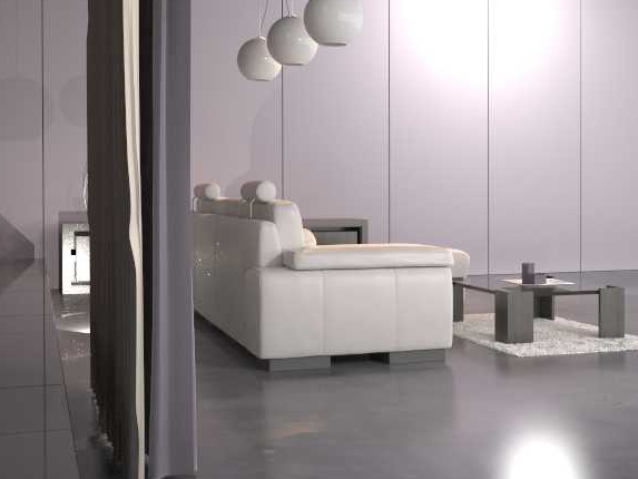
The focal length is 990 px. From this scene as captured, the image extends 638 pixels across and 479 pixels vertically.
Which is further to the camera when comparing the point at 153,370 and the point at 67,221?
the point at 67,221

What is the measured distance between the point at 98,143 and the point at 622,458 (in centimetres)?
206

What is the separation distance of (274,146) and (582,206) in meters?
3.15

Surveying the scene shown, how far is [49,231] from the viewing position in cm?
822

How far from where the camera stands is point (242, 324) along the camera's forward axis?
4.74 metres

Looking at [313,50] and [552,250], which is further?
[552,250]

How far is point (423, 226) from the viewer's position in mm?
9111

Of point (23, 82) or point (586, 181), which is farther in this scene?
point (586, 181)

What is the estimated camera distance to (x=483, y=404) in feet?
12.2

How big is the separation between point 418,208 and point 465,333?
376 cm

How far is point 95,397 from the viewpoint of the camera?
13.0ft

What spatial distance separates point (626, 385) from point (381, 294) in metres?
1.16

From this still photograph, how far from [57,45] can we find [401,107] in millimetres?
3034

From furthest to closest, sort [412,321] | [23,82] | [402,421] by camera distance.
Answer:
[23,82]
[412,321]
[402,421]

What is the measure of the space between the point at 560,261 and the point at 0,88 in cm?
532

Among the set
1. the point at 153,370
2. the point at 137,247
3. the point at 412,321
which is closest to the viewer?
the point at 137,247

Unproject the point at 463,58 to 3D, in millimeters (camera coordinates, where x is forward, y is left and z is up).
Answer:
(9143, -1359, 1699)

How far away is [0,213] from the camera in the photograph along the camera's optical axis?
8.10 m

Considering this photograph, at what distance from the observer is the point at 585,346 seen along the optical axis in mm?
4936

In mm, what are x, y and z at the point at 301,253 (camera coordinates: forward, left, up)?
(4440, 78, -61)

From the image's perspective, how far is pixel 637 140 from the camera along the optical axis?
31.8ft

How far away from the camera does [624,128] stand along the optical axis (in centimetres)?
965

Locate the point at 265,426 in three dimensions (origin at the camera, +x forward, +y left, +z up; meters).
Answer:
(3.43, 0.18, -0.64)
